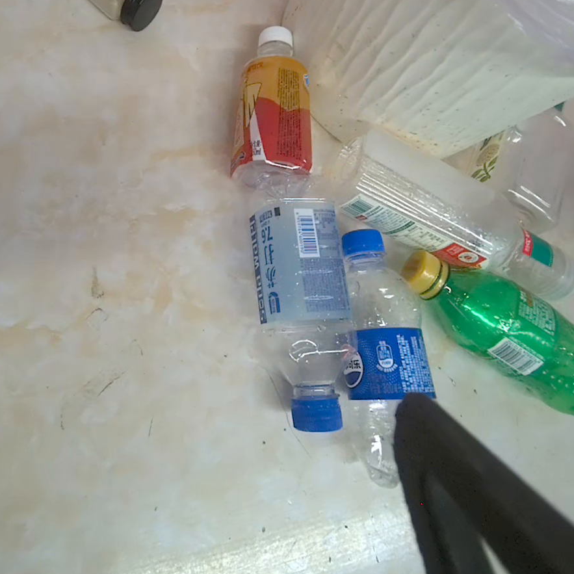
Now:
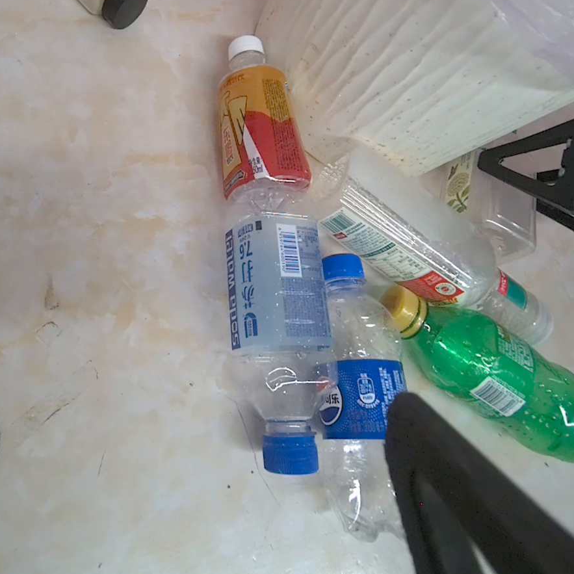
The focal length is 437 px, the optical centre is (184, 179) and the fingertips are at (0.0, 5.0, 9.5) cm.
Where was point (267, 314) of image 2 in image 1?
[288, 292]
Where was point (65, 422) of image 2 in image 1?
[118, 393]
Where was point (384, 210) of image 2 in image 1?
[406, 188]
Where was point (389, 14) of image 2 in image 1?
[411, 17]
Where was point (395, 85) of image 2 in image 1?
[422, 80]
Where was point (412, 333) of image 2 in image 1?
[433, 294]
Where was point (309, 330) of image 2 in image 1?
[329, 305]
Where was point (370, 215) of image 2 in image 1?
[389, 198]
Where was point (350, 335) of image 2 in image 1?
[369, 307]
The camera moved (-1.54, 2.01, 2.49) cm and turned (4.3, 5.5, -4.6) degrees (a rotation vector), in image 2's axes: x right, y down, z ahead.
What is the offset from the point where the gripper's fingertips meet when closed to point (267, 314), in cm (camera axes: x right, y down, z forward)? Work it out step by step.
In image 1: (288, 292)
Lens distortion: small
Without the rotation = (288, 292) rotated by (-4.3, -5.5, 4.6) degrees = (236, 332)
Shift in x = 236 − 267 = -31 px
Pixels from centre = 236 − 184 = 52 px
Depth = (focal length × move right − pixels from centre × move ahead) ÷ shift = (437 × (-1.54) − 52 × 2.49) ÷ (-31) = (-672.98 − 129.48) ÷ (-31) = -802.46 ÷ (-31) = 25.9 cm
Right of the camera ≈ 4.9 cm
Down from the camera ≈ 7.5 cm
Offset = (right, down, depth) − fingertips = (4.9, 7.5, 25.9) − (0.0, 5.0, 9.5) = (4.9, 2.5, 16.4) cm
Between the fingers? no
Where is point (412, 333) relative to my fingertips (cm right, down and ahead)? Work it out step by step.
In image 1: (433, 294)
Lens distortion: small
Without the rotation = (433, 294) rotated by (-4.3, -5.5, 4.6) degrees = (374, 341)
Shift in x = 374 − 412 = -38 px
Pixels from centre = 374 − 184 = 190 px
Depth = (focal length × move right − pixels from centre × move ahead) ÷ shift = (437 × (-1.54) − 190 × 2.49) ÷ (-38) = (-672.98 − 473.1) ÷ (-38) = -1146.08 ÷ (-38) = 30.2 cm
Right of the camera ≈ 15.7 cm
Down from the camera ≈ 10.0 cm
Offset = (right, down, depth) − fingertips = (15.7, 10.0, 30.2) − (0.0, 5.0, 9.5) = (15.7, 5.0, 20.7) cm
Between the fingers? no
